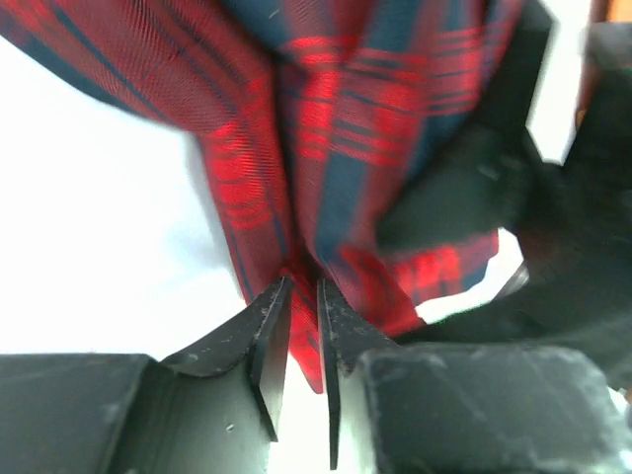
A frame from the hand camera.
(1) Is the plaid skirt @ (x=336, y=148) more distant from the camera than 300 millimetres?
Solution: No
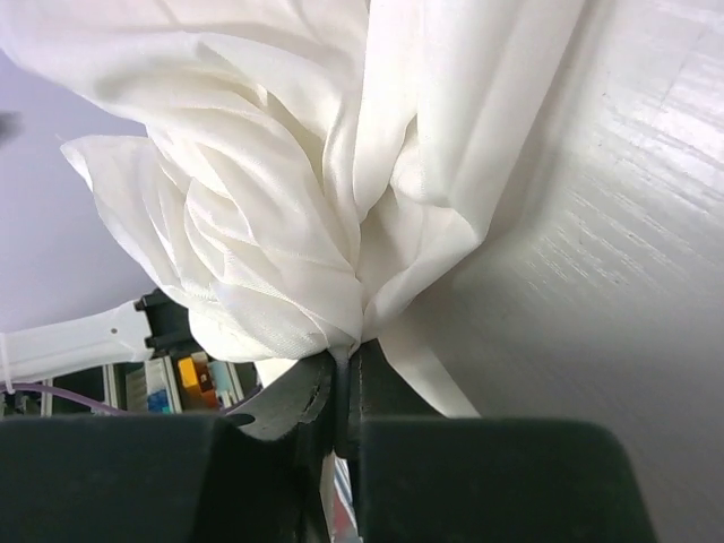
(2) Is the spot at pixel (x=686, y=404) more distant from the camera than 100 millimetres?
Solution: No
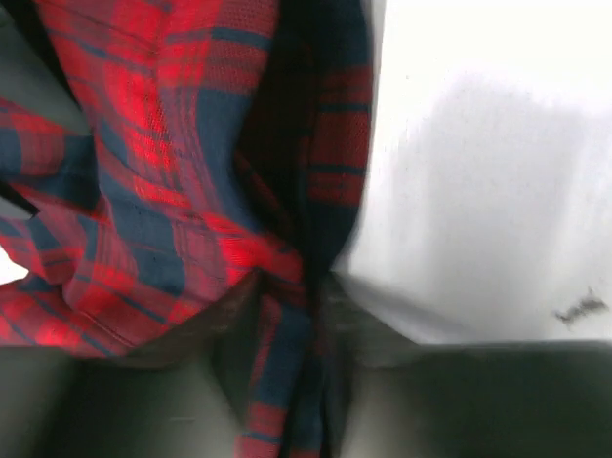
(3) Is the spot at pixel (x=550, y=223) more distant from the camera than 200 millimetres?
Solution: No
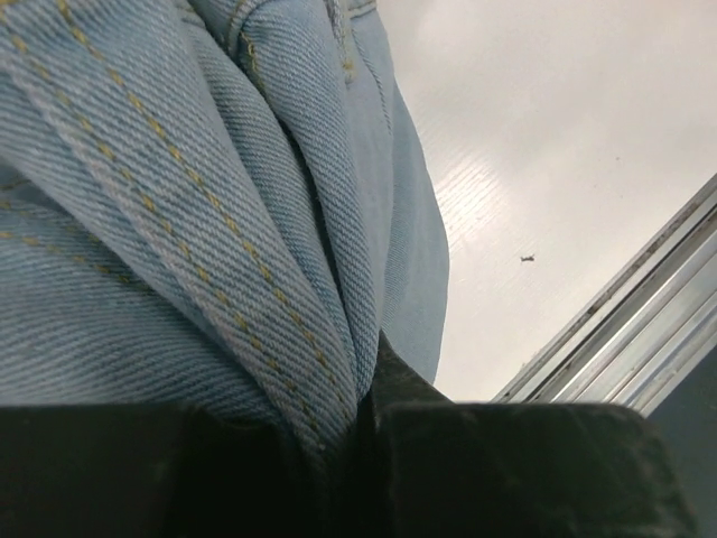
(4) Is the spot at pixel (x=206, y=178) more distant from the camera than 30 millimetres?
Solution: Yes
